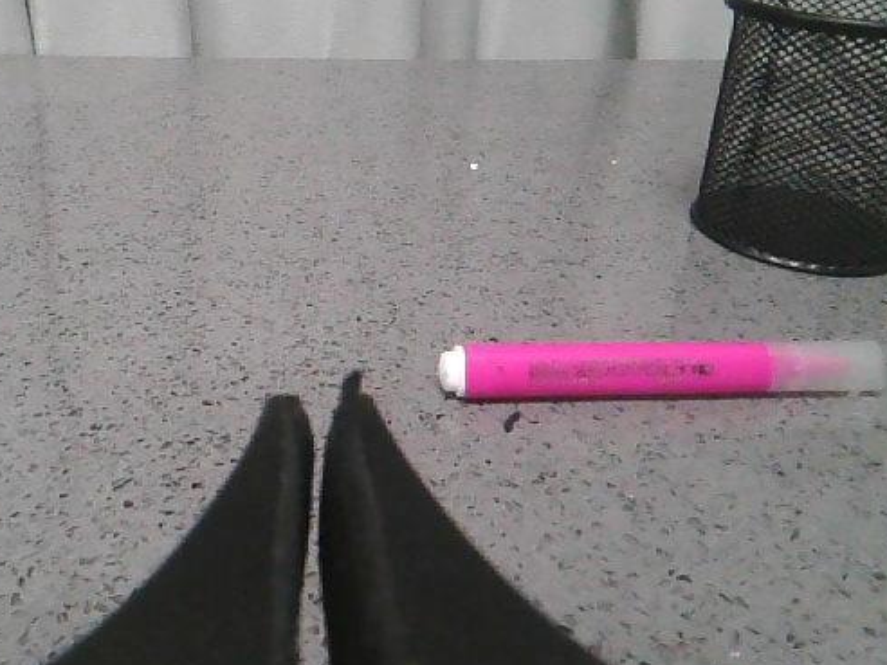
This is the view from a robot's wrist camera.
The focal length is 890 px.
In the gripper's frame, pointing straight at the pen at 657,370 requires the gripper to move down.
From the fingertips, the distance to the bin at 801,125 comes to 28.3 cm.
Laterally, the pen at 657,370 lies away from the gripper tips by 10.1 cm to the right.
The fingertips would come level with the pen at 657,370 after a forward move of 13.0 cm.
